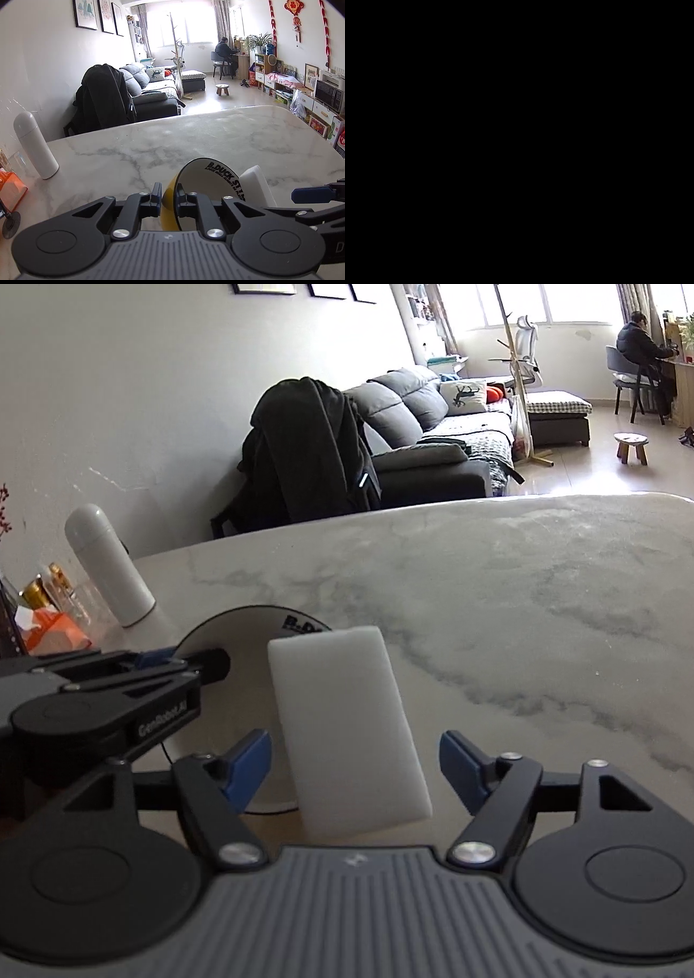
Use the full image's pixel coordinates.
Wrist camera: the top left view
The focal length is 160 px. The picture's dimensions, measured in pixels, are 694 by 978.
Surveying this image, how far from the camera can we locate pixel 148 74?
2.85 metres

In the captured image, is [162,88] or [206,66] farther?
[206,66]

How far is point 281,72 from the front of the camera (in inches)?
86.83

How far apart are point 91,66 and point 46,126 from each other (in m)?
0.94

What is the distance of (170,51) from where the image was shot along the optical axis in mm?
3855

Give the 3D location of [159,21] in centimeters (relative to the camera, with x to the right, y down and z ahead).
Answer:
(-24.6, -362.4, 352.0)

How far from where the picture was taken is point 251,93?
273.1 centimetres

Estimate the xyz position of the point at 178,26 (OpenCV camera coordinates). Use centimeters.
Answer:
(30.4, -350.2, 363.5)

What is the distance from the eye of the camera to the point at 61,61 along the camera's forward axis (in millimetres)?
917

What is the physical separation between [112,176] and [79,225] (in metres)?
0.27

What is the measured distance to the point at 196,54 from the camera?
395.8 cm

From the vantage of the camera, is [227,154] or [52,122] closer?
[227,154]

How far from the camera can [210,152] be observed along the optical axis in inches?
13.04

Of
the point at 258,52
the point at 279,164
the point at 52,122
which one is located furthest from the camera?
the point at 258,52

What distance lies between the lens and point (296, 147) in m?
0.29

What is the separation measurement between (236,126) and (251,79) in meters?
3.54

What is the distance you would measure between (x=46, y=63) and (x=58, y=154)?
83.1cm
